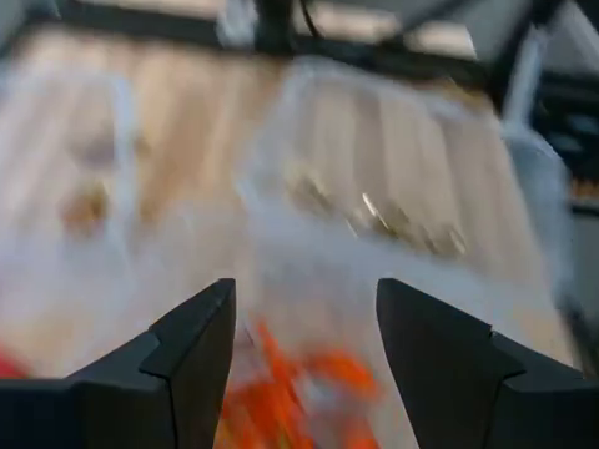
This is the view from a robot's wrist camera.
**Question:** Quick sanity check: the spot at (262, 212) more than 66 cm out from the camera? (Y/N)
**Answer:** N

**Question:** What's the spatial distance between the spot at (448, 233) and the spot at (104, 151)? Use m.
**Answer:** 0.430 m

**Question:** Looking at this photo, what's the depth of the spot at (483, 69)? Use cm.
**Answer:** 67.2 cm

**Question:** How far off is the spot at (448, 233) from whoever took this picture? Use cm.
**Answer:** 49.5 cm

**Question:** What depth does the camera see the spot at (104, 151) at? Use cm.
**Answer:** 48.1 cm

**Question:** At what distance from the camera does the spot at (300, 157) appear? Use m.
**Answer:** 0.527 m

